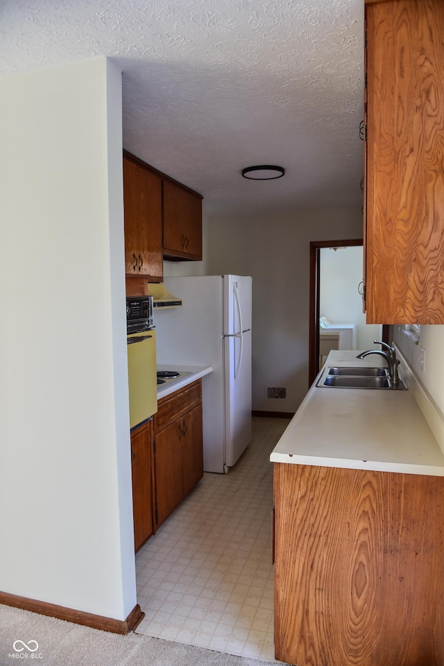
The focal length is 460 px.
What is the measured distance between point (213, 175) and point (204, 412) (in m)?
1.81

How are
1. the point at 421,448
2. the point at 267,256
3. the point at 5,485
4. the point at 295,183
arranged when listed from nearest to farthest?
the point at 421,448 → the point at 5,485 → the point at 295,183 → the point at 267,256

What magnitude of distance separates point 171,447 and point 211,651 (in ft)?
4.04

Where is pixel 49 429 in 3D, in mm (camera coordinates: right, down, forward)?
(-727, 405, 1929)

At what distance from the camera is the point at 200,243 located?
391cm

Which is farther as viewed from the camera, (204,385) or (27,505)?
(204,385)

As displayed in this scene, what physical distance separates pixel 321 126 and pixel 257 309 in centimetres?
286

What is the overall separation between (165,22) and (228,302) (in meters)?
2.24

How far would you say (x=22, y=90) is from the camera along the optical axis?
1834mm

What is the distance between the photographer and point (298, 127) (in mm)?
2387

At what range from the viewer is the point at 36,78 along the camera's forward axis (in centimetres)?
181

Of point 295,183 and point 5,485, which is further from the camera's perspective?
point 295,183

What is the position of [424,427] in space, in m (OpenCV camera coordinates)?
(0.87, 0.41, 1.96)

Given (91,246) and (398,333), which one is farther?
(398,333)

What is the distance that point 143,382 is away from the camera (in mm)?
2334

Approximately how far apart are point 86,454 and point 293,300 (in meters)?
3.49

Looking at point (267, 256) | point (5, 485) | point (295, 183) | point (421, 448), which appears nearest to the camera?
point (421, 448)

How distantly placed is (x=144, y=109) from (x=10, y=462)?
1.71 meters

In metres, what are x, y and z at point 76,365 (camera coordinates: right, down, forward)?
(-0.59, 0.13, 1.86)

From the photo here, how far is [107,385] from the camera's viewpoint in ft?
5.97

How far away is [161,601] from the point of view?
2133 millimetres

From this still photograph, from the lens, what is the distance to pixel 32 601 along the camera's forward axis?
2.02 metres

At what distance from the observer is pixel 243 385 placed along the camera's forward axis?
3.95 m
